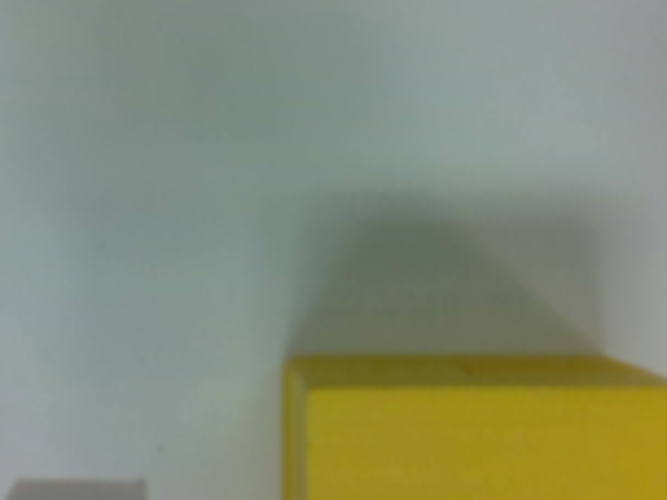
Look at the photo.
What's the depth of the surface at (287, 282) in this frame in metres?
roughly 0.206m
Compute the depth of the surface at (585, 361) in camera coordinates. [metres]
roughly 0.207m
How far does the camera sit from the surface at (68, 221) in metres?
roughly 0.202m
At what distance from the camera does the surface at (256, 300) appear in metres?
roughly 0.206m
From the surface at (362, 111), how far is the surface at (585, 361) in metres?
roughly 0.050m
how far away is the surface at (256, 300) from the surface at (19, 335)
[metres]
roughly 0.036m
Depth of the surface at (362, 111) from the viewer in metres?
roughly 0.207m
